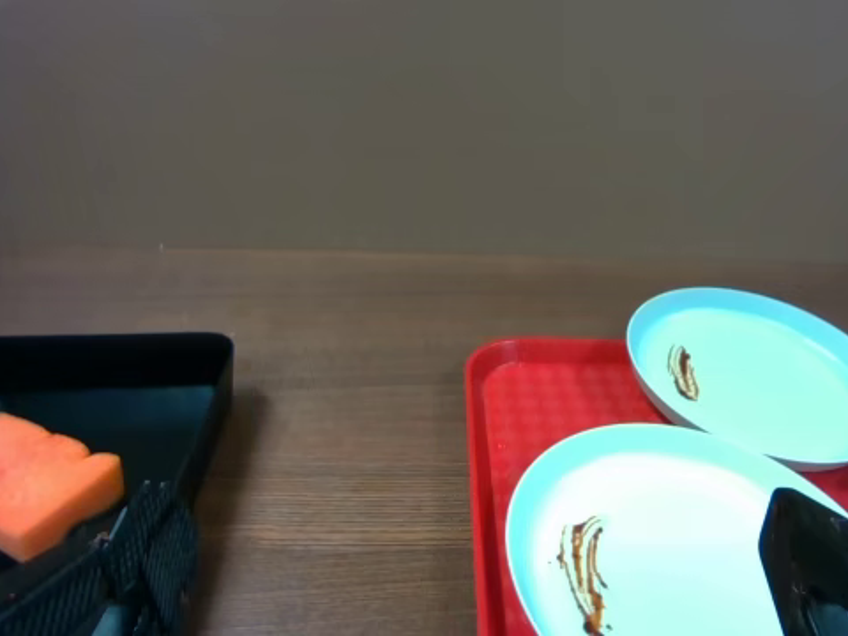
Someone sharing the camera's viewpoint is told to glance toward the plate at (753, 371). With 12 o'clock straight ahead, should they glance nearer 9 o'clock or 3 o'clock?
(A) 9 o'clock (B) 3 o'clock
Answer: B
Which way must the camera pan, right or left, for the plate at (753, 371) to arrive at the middle of the frame?
(A) right (B) left
Answer: A
